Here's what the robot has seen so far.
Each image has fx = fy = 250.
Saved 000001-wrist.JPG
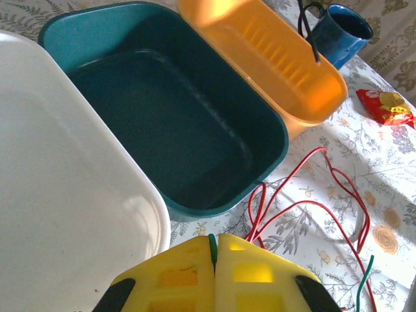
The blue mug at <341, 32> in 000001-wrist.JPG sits 38.8 cm from the camera.
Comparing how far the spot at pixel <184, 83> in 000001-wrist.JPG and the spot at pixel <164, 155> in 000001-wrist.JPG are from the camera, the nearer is the spot at pixel <164, 155> in 000001-wrist.JPG.
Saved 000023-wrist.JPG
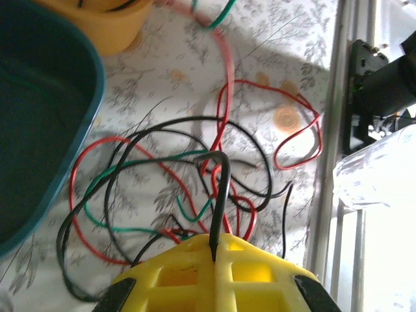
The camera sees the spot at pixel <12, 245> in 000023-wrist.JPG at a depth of 12.3 cm.
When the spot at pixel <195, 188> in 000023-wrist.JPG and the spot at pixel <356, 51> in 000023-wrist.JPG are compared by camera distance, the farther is the spot at pixel <356, 51> in 000023-wrist.JPG.
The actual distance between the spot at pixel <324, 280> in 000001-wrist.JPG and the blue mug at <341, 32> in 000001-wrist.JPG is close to 35.5 cm.
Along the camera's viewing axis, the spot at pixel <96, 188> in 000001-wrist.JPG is 23.2 cm out.
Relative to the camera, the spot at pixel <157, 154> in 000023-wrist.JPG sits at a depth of 23.1 cm.
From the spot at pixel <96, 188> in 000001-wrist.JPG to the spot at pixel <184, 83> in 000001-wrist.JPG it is 17.8 cm.
